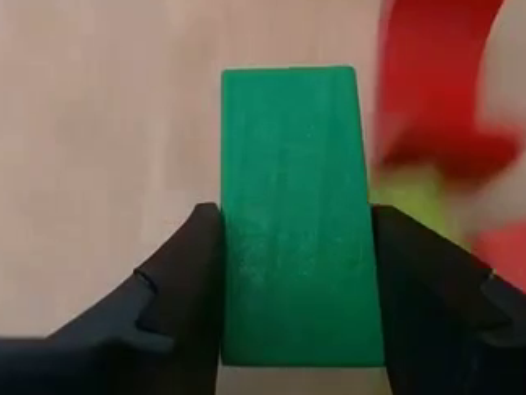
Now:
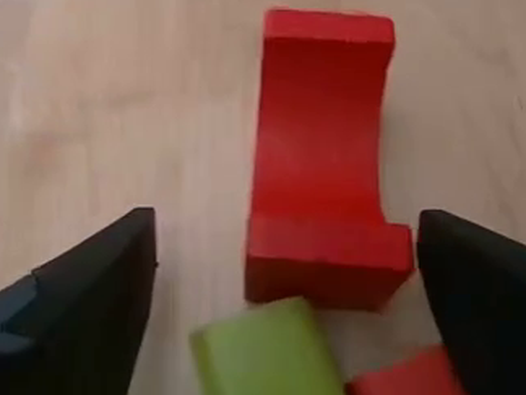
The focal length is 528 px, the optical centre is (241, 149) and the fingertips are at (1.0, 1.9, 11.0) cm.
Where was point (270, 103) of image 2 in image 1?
[399, 27]
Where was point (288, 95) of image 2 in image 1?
[415, 22]
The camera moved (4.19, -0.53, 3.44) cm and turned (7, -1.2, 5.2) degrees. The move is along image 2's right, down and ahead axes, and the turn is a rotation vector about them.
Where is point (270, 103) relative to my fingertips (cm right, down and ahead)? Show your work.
Match in image 1: (399, 27)
Lens distortion: small
Corrected for the turn = (399, 27) rotated by (-7, 1.2, -5.2) degrees = (399, 79)
Disparity in x = 399 - 270 = 129 px
Pixels from centre = 399 - 241 = 158 px
Depth = (focal length × move right - pixels from centre × move ahead) / disparity = (528 × 4.19 - 158 × 3.44) / 129 = (2212.32 - 543.52) / 129 = 1668.8 / 129 = 12.9 cm
Right of the camera = (x - centre x) × depth / focal length = (270 - 241) × 12.9 / 528 = 0.7 cm
Down from the camera = (y - centre y) × depth / focal length = (103 - 149) × 12.9 / 528 = -1.1 cm
Offset = (right, down, depth) - fingertips = (0.7, -1.1, 12.9) - (1.0, 1.9, 11.0) = (-0.3, -3.0, 1.9) cm
Between the fingers? no
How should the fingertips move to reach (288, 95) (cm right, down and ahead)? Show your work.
Match in image 1: (415, 22)
Lens distortion: small
Corrected for the turn = (415, 22) rotated by (-7, 1.2, -5.2) degrees = (414, 73)
Disparity in x = 414 - 288 = 126 px
Pixels from centre = 414 - 241 = 173 px
Depth = (focal length × move right - pixels from centre × move ahead) / disparity = (528 × 4.19 - 173 × 3.44) / 126 = (2212.32 - 595.12) / 126 = 1617.2 / 126 = 12.8 cm
Right of the camera = (x - centre x) × depth / focal length = (288 - 241) × 12.8 / 528 = 1.1 cm
Down from the camera = (y - centre y) × depth / focal length = (95 - 149) × 12.8 / 528 = -1.3 cm
Offset = (right, down, depth) - fingertips = (1.1, -1.3, 12.8) - (1.0, 1.9, 11.0) = (0.1, -3.2, 1.8) cm
Between the fingers? no
